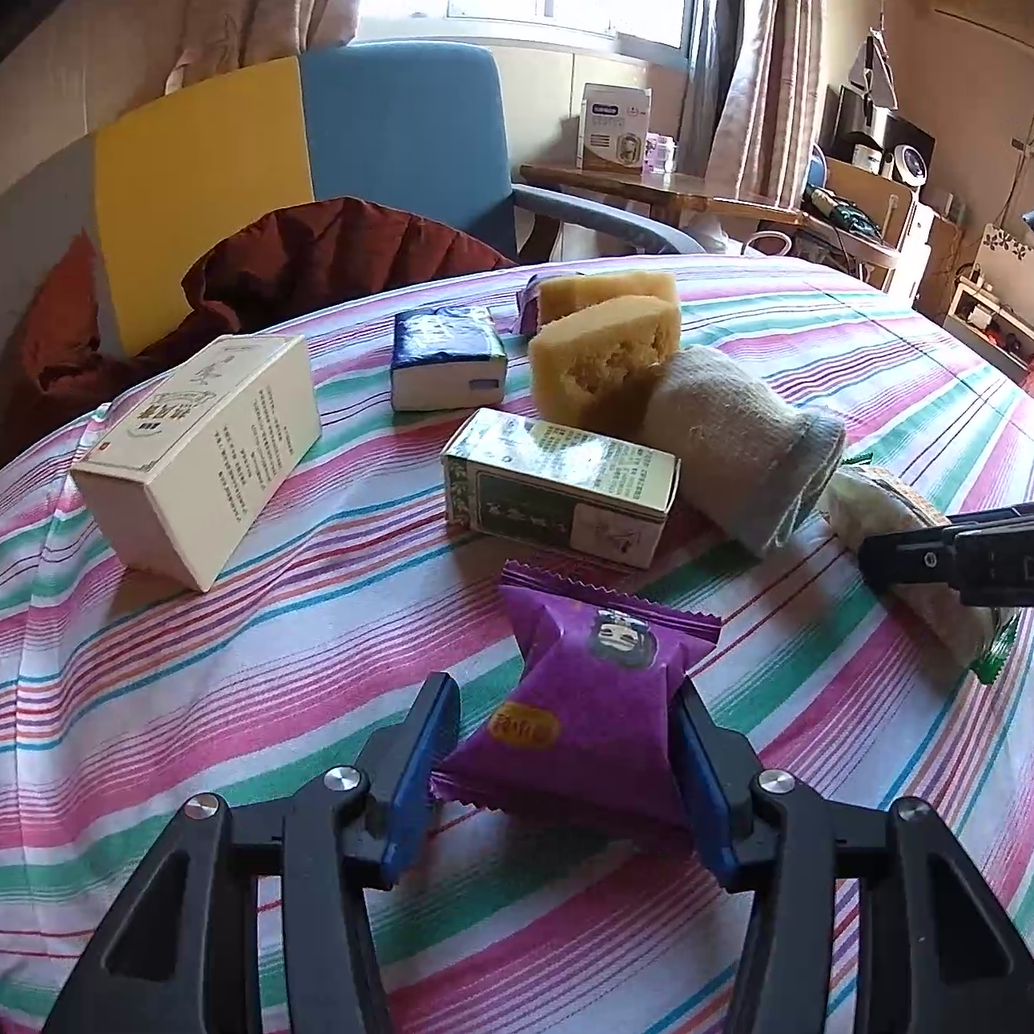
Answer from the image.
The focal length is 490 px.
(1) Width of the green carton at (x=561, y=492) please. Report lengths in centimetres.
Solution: ~3.9 centimetres
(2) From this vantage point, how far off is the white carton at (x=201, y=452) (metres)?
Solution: ~0.122 metres
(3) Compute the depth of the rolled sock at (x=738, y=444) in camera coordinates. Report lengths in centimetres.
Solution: ~15.1 centimetres
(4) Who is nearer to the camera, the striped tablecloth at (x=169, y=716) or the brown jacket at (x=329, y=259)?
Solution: The striped tablecloth
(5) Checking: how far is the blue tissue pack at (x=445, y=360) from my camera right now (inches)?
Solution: ~7.9 inches
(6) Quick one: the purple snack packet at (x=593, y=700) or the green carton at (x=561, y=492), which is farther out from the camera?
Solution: The green carton
